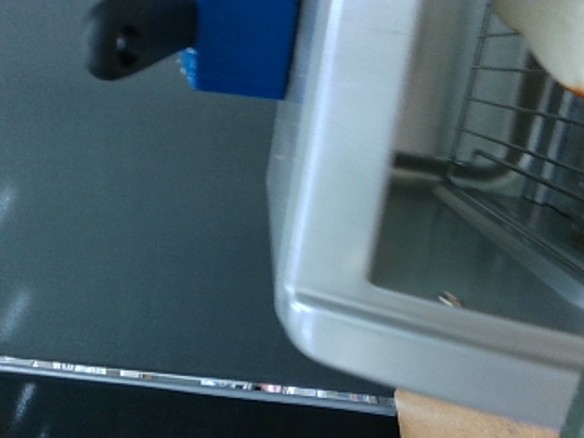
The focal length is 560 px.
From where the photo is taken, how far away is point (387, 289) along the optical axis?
0.165m

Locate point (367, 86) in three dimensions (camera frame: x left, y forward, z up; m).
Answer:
(-0.018, 0.152, 0.036)

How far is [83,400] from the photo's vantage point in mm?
721

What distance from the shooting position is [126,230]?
2.072 ft

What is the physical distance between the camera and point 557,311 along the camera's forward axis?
178 millimetres

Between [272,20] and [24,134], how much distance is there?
17.88 inches

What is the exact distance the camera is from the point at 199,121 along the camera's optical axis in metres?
0.566

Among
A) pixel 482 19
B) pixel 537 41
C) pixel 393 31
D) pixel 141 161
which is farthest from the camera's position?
pixel 141 161

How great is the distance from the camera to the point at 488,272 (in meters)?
0.202

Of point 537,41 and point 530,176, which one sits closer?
point 537,41

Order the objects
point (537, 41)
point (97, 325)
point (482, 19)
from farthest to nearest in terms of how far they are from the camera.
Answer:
point (97, 325)
point (482, 19)
point (537, 41)

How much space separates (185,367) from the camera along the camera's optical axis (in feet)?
2.391

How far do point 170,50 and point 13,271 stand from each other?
1.845 ft

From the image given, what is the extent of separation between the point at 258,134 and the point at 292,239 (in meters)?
0.404

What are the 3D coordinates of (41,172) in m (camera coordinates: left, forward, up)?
(0.279, 0.602, 0.049)

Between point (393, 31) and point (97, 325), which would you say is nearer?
point (393, 31)

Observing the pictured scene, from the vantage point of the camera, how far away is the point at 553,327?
16.4 cm

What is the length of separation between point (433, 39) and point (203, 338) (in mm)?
490

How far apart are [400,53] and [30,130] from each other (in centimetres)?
53.1

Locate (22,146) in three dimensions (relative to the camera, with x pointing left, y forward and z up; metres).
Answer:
(0.292, 0.589, 0.074)

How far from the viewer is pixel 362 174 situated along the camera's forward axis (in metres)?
0.157

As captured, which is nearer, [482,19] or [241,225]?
[482,19]

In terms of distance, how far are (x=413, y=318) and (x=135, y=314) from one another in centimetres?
58.6
